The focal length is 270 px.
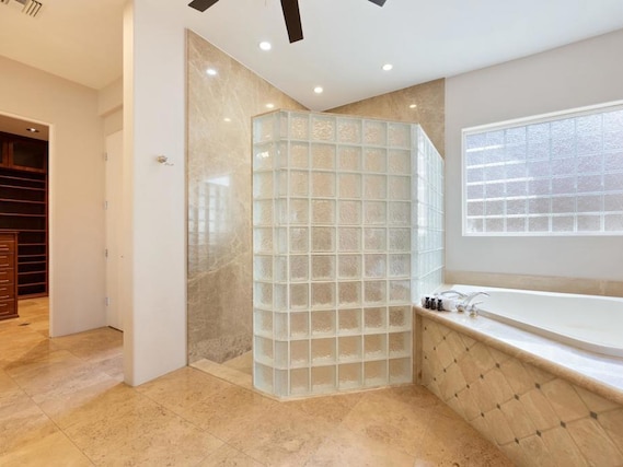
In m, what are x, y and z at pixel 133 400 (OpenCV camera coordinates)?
(-1.19, 1.11, 1.82)

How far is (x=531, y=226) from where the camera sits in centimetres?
267

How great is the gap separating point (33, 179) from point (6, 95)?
7.77ft

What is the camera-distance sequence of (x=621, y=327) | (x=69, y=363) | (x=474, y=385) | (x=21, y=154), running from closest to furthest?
(x=474, y=385), (x=621, y=327), (x=69, y=363), (x=21, y=154)

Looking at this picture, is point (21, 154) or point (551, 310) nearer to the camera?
point (551, 310)

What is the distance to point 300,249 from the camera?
186 centimetres

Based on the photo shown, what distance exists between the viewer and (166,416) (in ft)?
5.48

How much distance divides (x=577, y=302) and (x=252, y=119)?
9.37ft

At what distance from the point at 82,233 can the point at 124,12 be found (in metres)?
2.40

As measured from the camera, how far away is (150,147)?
6.94 ft

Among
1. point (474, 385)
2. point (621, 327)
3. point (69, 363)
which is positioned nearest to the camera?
point (474, 385)

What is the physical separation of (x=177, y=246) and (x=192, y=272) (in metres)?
0.27

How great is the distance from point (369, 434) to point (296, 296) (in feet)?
2.90

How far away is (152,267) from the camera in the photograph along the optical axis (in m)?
2.12

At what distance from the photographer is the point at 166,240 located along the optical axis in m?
2.23

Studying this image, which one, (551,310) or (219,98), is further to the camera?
(219,98)

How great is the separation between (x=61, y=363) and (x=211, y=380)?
4.54 ft

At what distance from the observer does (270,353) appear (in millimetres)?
1892

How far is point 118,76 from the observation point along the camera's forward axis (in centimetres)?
309

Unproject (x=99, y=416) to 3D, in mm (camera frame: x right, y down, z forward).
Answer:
(-1291, 1111, 1666)

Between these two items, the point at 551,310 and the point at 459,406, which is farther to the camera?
the point at 551,310

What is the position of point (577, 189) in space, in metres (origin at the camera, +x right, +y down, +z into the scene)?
(2.48, -0.41, 2.49)

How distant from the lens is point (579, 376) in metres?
1.05
